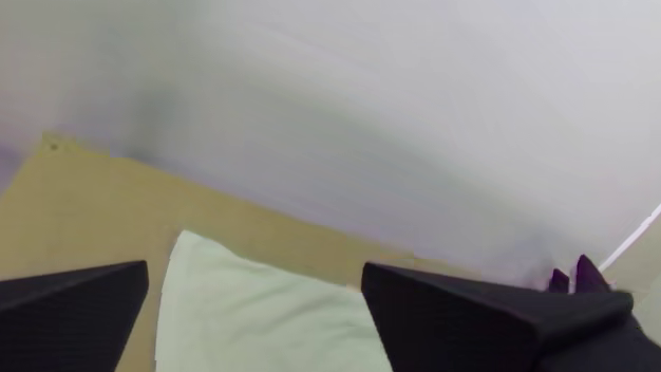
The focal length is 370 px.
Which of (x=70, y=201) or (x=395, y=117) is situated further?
(x=395, y=117)

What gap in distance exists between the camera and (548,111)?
1.821ft

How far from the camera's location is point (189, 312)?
1.122ft

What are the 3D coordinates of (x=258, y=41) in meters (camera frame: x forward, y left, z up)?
(0.429, 0.086, 0.183)

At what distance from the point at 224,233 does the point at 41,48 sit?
368mm

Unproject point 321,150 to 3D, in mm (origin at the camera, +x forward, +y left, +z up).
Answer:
(559, 13, 54)

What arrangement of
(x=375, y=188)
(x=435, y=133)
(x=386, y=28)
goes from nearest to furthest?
(x=386, y=28) < (x=435, y=133) < (x=375, y=188)

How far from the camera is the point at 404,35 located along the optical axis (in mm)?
449

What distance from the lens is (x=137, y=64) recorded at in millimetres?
416

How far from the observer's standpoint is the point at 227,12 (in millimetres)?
395

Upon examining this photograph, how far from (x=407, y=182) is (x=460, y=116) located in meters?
0.15

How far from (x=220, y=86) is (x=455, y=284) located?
1.485 ft

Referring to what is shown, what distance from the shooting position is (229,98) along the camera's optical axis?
0.48m

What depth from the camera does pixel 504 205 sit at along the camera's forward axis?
70.1 centimetres

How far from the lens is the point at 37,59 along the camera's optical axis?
36.5 cm

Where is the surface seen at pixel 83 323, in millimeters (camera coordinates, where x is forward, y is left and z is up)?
(60, 51, -30)

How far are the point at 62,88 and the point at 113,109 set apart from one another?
8.7 centimetres

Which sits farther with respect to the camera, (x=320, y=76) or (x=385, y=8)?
(x=320, y=76)

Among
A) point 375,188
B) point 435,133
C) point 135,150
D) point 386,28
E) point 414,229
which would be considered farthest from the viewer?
point 414,229

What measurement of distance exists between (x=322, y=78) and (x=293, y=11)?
103mm

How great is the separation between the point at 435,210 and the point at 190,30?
524 millimetres

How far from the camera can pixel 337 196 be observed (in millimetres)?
625
